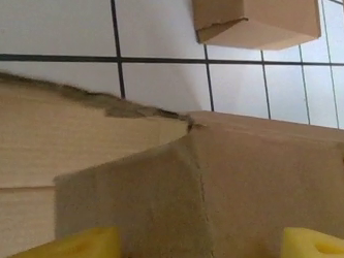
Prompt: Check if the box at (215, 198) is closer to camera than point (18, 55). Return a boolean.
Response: True

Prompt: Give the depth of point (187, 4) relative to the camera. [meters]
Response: Point (187, 4) sits about 0.335 m away.

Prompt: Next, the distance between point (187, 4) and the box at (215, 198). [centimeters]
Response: Straight line: 27.2 cm.

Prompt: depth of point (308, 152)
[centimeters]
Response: Estimated at 13.1 cm.

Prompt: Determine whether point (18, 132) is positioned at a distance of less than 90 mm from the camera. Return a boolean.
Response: False

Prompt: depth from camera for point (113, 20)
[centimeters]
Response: Its depth is about 27.4 cm.

